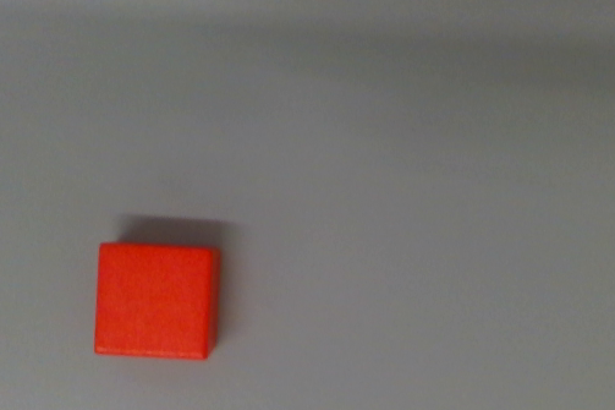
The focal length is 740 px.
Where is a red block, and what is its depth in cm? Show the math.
Position in the image: (157, 307)
Edge pixels: (96, 298), (215, 304)
Size in pixels = √((215 − 96)² + (304 − 298)²) = 119 px
True size ≈ 4.6 cm
Depth = focal length × true size / size in pixels = 740 × 4.6 / 119 = 28.6 cm
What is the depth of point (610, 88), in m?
0.305
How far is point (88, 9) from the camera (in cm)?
31.2
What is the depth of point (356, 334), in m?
0.311
